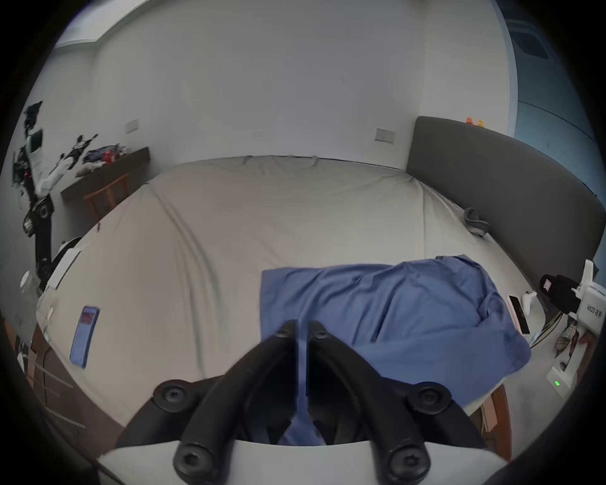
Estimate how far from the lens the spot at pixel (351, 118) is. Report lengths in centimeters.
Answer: 110cm.
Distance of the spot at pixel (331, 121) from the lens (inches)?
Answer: 44in.
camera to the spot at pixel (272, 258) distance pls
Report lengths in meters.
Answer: 0.41m.
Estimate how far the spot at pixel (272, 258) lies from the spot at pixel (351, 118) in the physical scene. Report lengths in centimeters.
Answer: 127cm.
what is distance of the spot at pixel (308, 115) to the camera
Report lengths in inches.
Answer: 43in.
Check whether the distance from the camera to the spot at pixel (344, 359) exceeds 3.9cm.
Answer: Yes.
